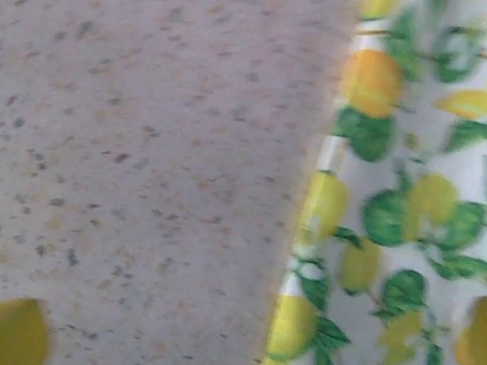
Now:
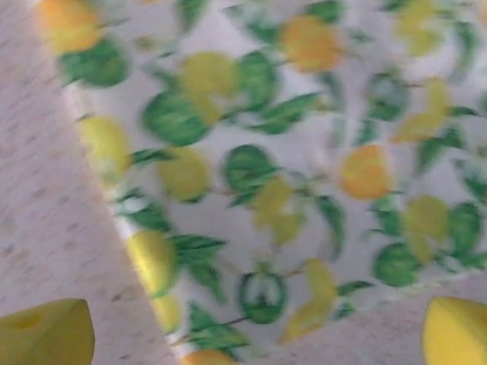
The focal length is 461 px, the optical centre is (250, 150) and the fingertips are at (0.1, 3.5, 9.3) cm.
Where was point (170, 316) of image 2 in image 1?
out of view
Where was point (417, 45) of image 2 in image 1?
out of view
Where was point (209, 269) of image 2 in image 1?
[327, 360]
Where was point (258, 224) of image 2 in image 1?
[380, 341]
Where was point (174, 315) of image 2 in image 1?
out of view
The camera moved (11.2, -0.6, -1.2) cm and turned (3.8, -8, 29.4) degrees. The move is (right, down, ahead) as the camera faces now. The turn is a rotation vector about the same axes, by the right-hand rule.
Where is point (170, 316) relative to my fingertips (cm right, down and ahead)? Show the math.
Match in image 1: out of view, so can't triangulate
Estimated depth: about 16.3 cm
Right of the camera = (x - centre x) * depth / focal length = (170 - 250) * 16.3 / 461 = -2.8 cm
Down from the camera = (y - centre y) * depth / focal length = (316 - 150) * 16.3 / 461 = 5.9 cm
Offset = (right, down, depth) - fingertips = (-2.8, 5.9, 16.3) - (0.1, 3.5, 9.3) = (-2.9, 2.4, 7.0) cm
If I closed now, would that point be between the fingertips? no
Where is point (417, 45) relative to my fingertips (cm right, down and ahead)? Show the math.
Match in image 1: out of view, so can't triangulate
Estimated depth: about 18.5 cm
Right of the camera = (x - centre x) * depth / focal length = (417 - 250) * 18.5 / 461 = 6.7 cm
Down from the camera = (y - centre y) * depth / focal length = (45 - 150) * 18.5 / 461 = -4.2 cm
Offset = (right, down, depth) - fingertips = (6.7, -4.2, 18.5) - (0.1, 3.5, 9.3) = (6.6, -7.7, 9.2) cm
If I closed now, would that point be between the fingertips? no
